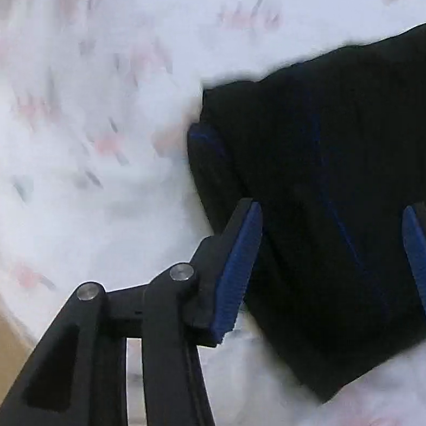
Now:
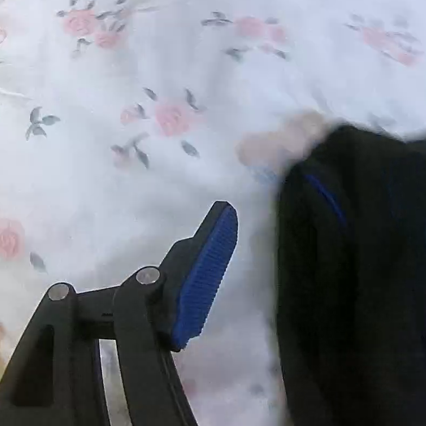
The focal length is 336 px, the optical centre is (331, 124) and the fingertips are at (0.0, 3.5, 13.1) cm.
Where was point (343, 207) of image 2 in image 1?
[225, 148]
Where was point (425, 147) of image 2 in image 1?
[280, 77]
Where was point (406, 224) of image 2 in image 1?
[303, 152]
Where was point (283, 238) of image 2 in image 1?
[201, 193]
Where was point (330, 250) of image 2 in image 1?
[225, 183]
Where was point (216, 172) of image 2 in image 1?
[146, 170]
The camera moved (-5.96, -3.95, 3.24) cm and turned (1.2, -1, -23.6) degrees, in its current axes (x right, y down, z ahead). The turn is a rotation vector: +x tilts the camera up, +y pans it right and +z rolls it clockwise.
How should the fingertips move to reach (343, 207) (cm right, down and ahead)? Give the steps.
Match in image 1: (225, 148)
Lens distortion: small
Without the rotation = (225, 148) rotated by (-1.2, 1, 23.6) degrees = (229, 112)
Parallax in x = 229 − 343 = -114 px
Pixels from centre = 229 − 331 = -102 px
Depth = (focal length × move right − pixels from centre × move ahead) ÷ parallax = (336 × (-5.96) − (-102) × 3.24) ÷ (-114) = (-2002.56 − (-330.48)) ÷ (-114) = -1672.08 ÷ (-114) = 14.7 cm
Right of the camera = (x − centre x) × depth ÷ focal length = (343 − 331) × 14.7 ÷ 336 = 0.5 cm
Down from the camera = (y − centre y) × depth ÷ focal length = (207 − 124) × 14.7 ÷ 336 = 3.6 cm
From the fingertips = (right, down, depth) − fingertips = (0.5, 3.6, 14.7) − (0.0, 3.5, 13.1) = (0.5, 0.1, 1.6) cm
Between the fingers? maybe
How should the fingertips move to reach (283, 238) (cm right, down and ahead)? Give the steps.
Match in image 1: (201, 193)
Lens distortion: too large to triangulate
Depth by eye ≈ 14.7 cm
Right of the camera ≈ -2.2 cm
Down from the camera ≈ 5.2 cm
From the fingertips = (right, down, depth) − fingertips = (-2.2, 5.2, 14.7) − (0.0, 3.5, 13.1) = (-2.2, 1.7, 1.6) cm
Between the fingers? no
